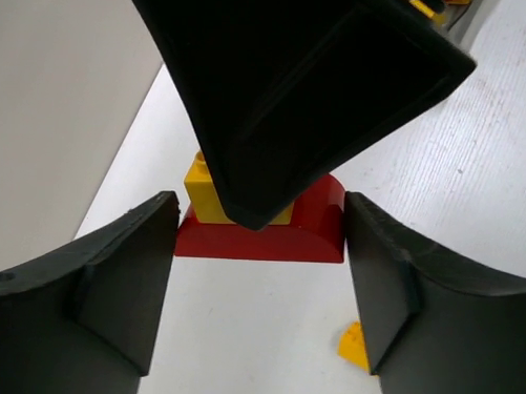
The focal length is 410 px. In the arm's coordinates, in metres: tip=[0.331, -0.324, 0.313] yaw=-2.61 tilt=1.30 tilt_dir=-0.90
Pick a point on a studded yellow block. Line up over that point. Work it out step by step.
Studded yellow block: pixel (198, 182)
Where the gripper would land: (258, 200)
Error right in the picture ≈ -0.002 m
Error up in the picture ≈ -0.003 m
Picture right, in the arm's axes = (cos(yaw), sin(yaw)) = (cos(-2.61), sin(-2.61)) = (-0.862, -0.507)
Picture up, in the arm's axes = (-sin(yaw), cos(yaw)) = (0.507, -0.862)
Move = error right · picture right + error up · picture up = -0.002 · (-0.862, -0.507) + (-0.003) · (0.507, -0.862) = (0.000, 0.004) m
Goal = tip + move = (0.331, -0.324) + (0.000, 0.004) = (0.331, -0.320) m
Distance to move = √(0.000² + 0.004²) = 0.004 m
Lined up already (within 0.02 m)? 0.004 < 0.02, so yes
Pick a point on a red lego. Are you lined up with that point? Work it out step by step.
Red lego: pixel (312, 239)
Where the gripper would land: (258, 200)
Error right in the picture ≈ 0.020 m
Error up in the picture ≈ -0.017 m
Picture right, in the arm's axes = (cos(yaw), sin(yaw)) = (cos(-2.61), sin(-2.61)) = (-0.862, -0.507)
Picture up, in the arm's axes = (-sin(yaw), cos(yaw)) = (0.507, -0.862)
Move = error right · picture right + error up · picture up = 0.020 · (-0.862, -0.507) + (-0.017) · (0.507, -0.862) = (-0.026, 0.005) m
Goal = tip + move = (0.331, -0.324) + (-0.026, 0.005) = (0.305, -0.319) m
Distance to move = √((-0.026)² + 0.005²) = 0.026 m
Lined up (within 0.02 m)? 0.026 ≥ 0.02, so no
